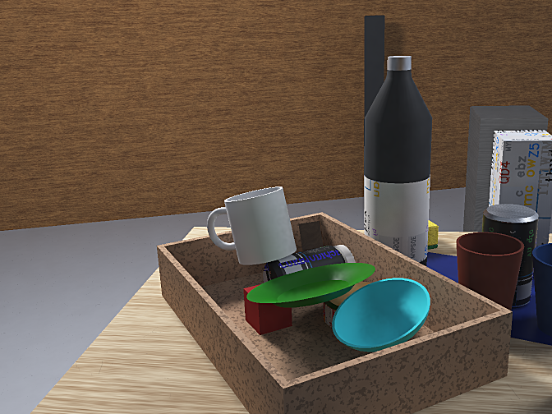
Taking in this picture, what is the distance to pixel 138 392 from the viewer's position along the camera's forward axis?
0.64 meters

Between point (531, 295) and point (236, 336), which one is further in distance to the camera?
point (531, 295)

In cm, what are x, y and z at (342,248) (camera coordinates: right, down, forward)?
(9.1, 5.6, 82.2)

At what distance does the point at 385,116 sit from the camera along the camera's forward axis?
30.17 inches

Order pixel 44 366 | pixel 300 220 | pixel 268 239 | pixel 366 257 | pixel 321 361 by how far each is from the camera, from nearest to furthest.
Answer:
pixel 321 361 → pixel 268 239 → pixel 366 257 → pixel 300 220 → pixel 44 366

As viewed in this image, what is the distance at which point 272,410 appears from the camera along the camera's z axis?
1.755 feet

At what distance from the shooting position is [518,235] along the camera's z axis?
73.6 centimetres

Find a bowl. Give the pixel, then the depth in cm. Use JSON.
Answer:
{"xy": [381, 315], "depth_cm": 69.3}

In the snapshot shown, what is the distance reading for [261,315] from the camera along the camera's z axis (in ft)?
2.38

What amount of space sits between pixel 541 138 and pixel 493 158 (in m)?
0.08

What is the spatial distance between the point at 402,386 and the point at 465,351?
0.254 feet

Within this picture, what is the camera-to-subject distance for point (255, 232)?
2.539ft

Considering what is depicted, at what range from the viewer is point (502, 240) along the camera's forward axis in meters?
0.72

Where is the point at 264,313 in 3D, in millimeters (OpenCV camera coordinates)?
(-14, 127, 725)

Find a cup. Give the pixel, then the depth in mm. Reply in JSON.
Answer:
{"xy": [489, 269], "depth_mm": 665}

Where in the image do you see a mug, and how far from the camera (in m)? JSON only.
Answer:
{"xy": [256, 226], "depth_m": 0.773}

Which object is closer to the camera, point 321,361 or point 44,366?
point 321,361

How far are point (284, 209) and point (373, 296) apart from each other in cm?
16.6

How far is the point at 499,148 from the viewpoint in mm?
823

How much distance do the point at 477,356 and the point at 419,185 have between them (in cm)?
25.7
